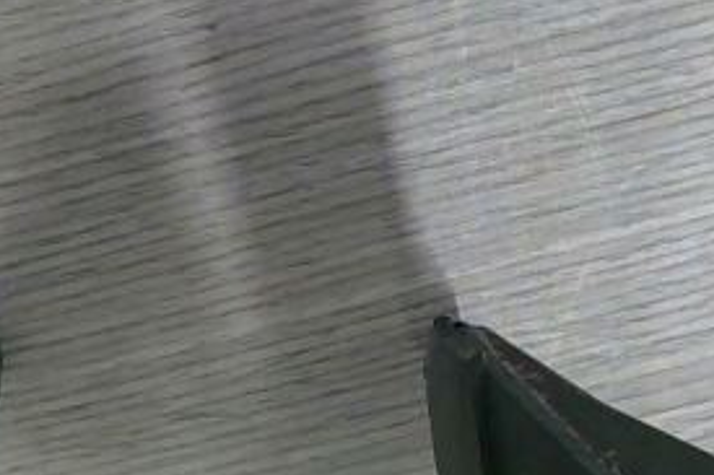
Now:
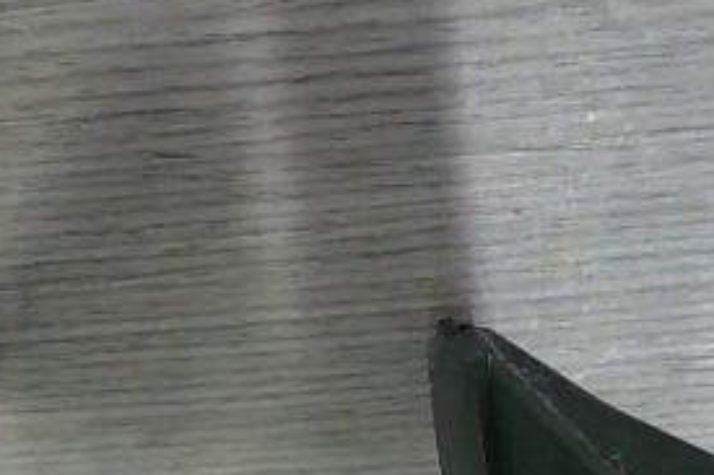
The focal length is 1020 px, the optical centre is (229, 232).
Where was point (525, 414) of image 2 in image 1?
on the gripper
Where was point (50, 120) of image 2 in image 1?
out of view
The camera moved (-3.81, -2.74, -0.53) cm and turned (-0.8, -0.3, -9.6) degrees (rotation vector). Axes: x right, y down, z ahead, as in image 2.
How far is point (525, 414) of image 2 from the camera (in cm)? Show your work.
Same point in image 1: it moves with the camera, so can't triangulate
Depth by eye ≈ 11.2 cm
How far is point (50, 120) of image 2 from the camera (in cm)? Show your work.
Same point in image 1: out of view, so can't triangulate
Depth by eye ≈ 14.4 cm
